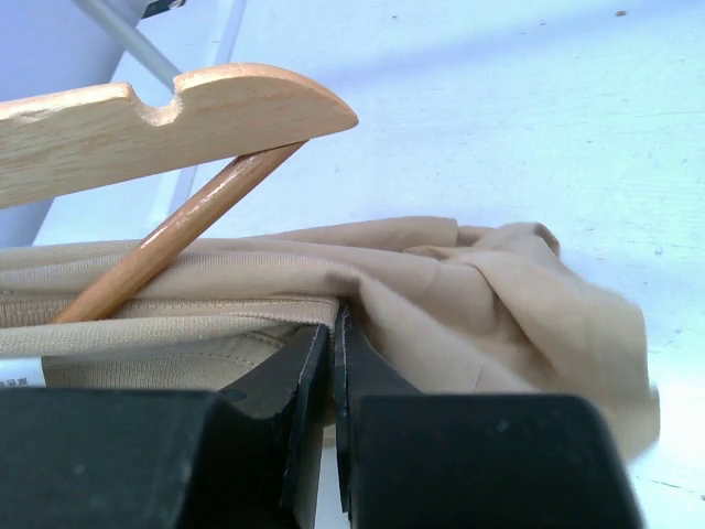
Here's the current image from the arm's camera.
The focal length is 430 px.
Tell me how far into the scene the spot at (154,291) sits, measured from the camera.
A: 26.0 centimeters
B: 12.4 centimeters
-> B
Compute the depth of the spot at (158,76) in camera coordinates.
A: 47.6 centimeters
B: 28.5 centimeters
C: 133.0 centimeters
D: 79.6 centimeters
-> A
8 centimeters — is the spot at (14,170) closer than that to the camera?
A: Yes
B: No
-> B
If I'm looking through this camera, how far away is the spot at (496,147)?
A: 33.4 centimeters
B: 7.5 centimeters
C: 15.9 centimeters
D: 3.6 centimeters
-> A
Give an estimate of the distance between the spot at (496,147) and the spot at (14,170).
A: 67.3 centimeters
B: 14.3 centimeters
C: 6.6 centimeters
D: 31.0 centimeters
-> D
Distance of the spot at (520,507) from the lens?
A: 0.7 centimeters
B: 1.4 centimeters
C: 2.9 centimeters
D: 6.1 centimeters
-> C
Is the spot at (579,209) out past 20 centimeters from the camera?
A: No
B: Yes
-> B
need distance the spot at (301,30) to the spot at (158,76)
A: 76.3 centimeters
B: 46.5 centimeters
C: 17.3 centimeters
D: 28.4 centimeters
-> C
